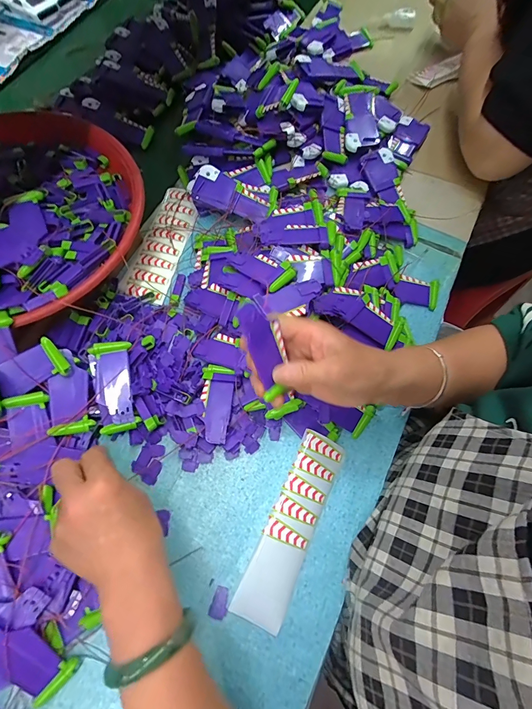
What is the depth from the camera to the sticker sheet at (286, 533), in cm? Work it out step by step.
Edges: (331, 441), (251, 623)
Real size across the view ~ 21.2 cm
Apparent size = sqrt((331 - 251)**2 + (623 - 441)**2) = 199 px
Focal length ~ 350 px
Distance from the camera = focal length * real size / apparent size = 350 * 21.2 / 199 = 37.3 cm
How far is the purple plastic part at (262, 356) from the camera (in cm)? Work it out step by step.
Edges: (250, 301), (282, 395)
Real size across the view ~ 8.5 cm
Apparent size = sqrt((282 - 250)**2 + (395 - 301)**2) = 99 px
Distance from the camera = focal length * real size / apparent size = 350 * 8.5 / 99 = 30.1 cm
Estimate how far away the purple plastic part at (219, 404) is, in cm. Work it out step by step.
Edges: (219, 366), (219, 445)
Real size across the view ~ 9.1 cm
Apparent size = 445 - 366 = 79 px
Distance from the camera = focal length * real size / apparent size = 350 * 9.1 / 79 = 40.3 cm
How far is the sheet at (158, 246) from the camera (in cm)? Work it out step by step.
Edges: (182, 189), (139, 297)
Real size across the view ~ 16.5 cm
Apparent size = sqrt((182 - 139)**2 + (297 - 189)**2) = 116 px
Distance from the camera = focal length * real size / apparent size = 350 * 16.5 / 116 = 49.8 cm
